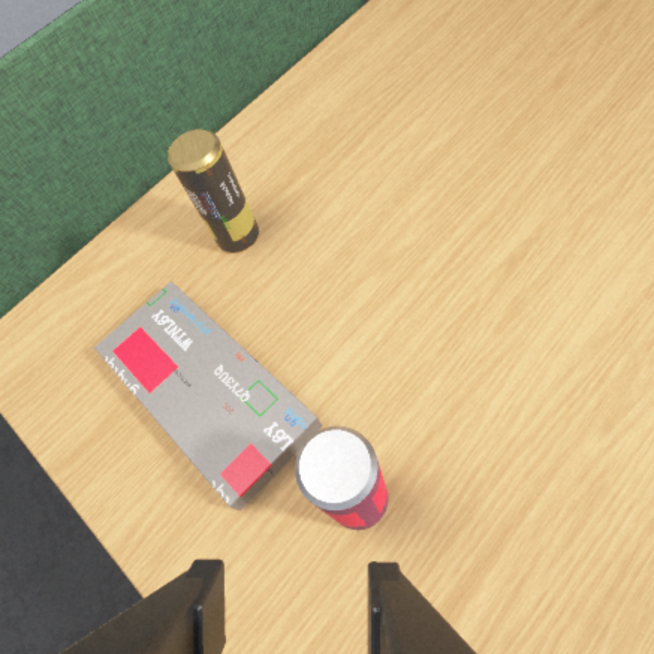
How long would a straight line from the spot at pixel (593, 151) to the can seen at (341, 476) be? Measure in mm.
About 485 mm.
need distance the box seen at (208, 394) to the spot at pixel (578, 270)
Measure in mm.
~385 mm
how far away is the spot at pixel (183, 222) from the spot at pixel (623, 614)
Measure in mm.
585 mm or so.
